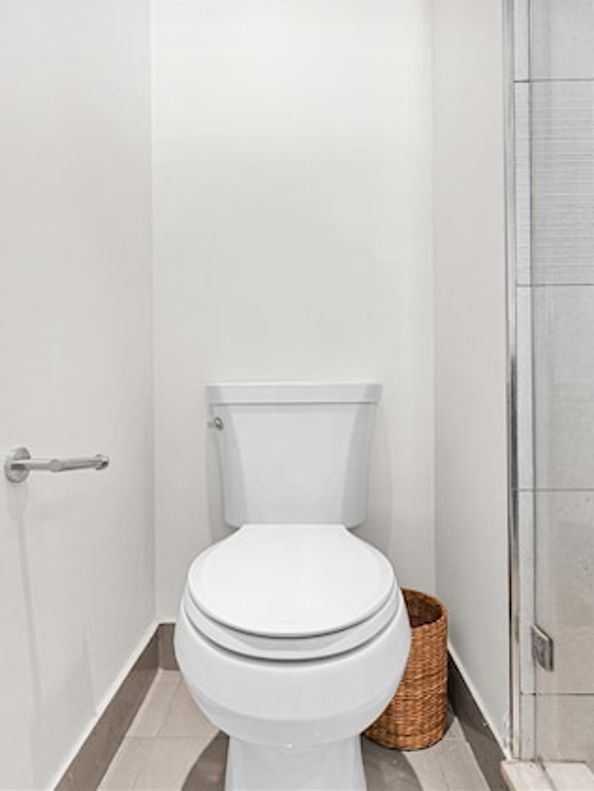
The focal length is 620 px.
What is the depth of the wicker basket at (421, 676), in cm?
128.2
